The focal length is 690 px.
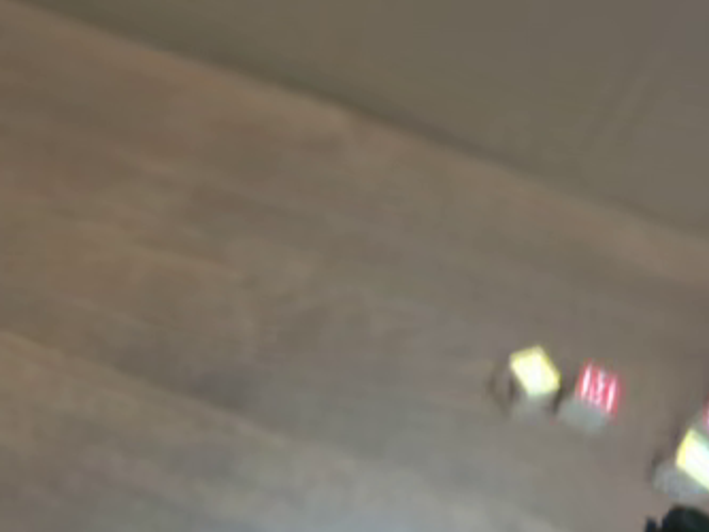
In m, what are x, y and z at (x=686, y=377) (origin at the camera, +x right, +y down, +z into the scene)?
(0.272, 0.093, 0.597)

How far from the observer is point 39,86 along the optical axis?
24.67 inches

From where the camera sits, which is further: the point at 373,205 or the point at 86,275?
the point at 373,205

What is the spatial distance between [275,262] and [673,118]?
389 mm

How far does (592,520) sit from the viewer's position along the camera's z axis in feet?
1.596

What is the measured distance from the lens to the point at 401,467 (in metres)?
0.474

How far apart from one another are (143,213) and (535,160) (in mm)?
398

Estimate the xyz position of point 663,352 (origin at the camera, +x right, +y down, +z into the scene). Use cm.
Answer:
(25.7, 7.3, 60.8)

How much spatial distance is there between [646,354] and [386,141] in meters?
0.305

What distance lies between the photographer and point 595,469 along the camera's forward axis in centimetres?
51.4

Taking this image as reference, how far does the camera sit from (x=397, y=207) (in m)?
0.642

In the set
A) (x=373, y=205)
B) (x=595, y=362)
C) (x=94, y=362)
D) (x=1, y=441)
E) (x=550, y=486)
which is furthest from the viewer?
(x=373, y=205)

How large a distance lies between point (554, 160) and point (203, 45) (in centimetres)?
38.2

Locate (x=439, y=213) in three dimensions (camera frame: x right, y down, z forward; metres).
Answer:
(0.076, -0.047, 0.649)

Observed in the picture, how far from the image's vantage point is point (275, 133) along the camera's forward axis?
0.667 meters

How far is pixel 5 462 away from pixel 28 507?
0.033 m

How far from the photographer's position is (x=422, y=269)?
0.599 m

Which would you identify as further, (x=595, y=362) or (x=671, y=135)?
(x=671, y=135)

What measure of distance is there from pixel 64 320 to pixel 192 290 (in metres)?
0.097

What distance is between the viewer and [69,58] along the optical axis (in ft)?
2.171

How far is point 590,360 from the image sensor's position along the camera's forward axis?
1.909ft

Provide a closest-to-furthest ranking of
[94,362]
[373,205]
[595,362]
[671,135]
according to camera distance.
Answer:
1. [94,362]
2. [595,362]
3. [373,205]
4. [671,135]
